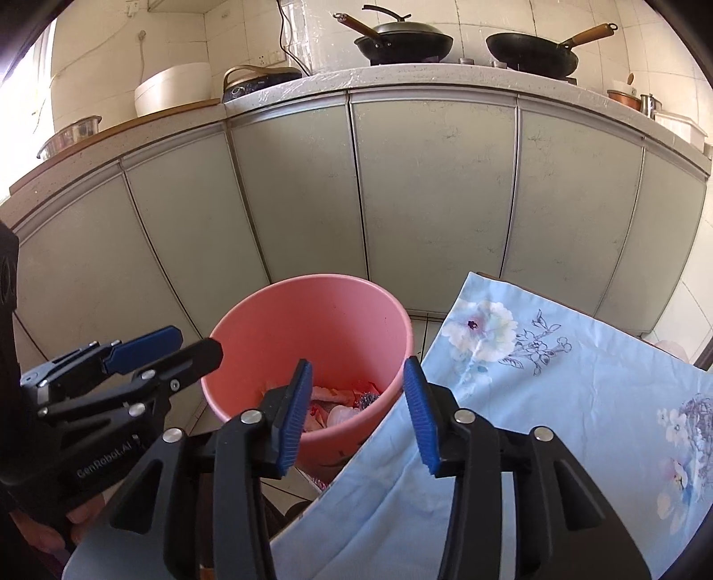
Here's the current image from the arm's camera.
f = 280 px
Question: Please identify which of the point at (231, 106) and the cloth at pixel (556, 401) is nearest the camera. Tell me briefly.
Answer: The cloth at pixel (556, 401), by the look of it.

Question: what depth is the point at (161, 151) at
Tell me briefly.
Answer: Maybe 17.9 inches.

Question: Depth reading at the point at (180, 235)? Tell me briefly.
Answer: Looks like 22.5 inches.

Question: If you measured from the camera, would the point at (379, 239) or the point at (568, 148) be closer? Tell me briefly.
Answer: The point at (568, 148).

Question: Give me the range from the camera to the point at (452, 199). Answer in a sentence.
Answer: The depth is 24.5 inches.

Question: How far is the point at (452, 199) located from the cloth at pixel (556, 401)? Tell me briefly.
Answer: approx 21.7 inches

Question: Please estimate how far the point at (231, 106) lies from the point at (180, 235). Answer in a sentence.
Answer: The distance is about 15.4 inches.

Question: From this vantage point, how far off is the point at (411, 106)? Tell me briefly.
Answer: Somewhere near 20.0 inches.

